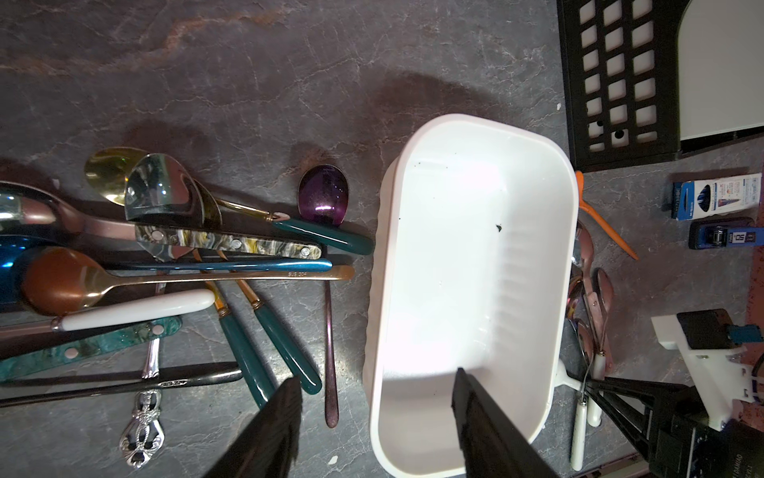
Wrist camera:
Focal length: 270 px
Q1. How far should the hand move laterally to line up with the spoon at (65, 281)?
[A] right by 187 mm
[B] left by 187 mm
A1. [B] left by 187 mm

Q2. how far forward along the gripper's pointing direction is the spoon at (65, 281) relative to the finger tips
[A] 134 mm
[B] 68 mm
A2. [B] 68 mm

